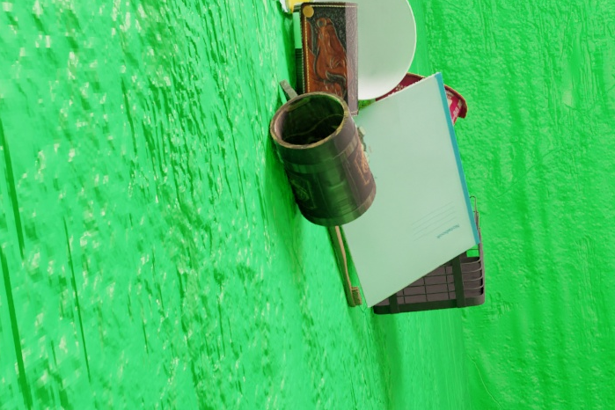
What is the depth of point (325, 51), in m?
0.849
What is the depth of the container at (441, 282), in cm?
122.3
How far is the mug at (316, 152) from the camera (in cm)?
77.9
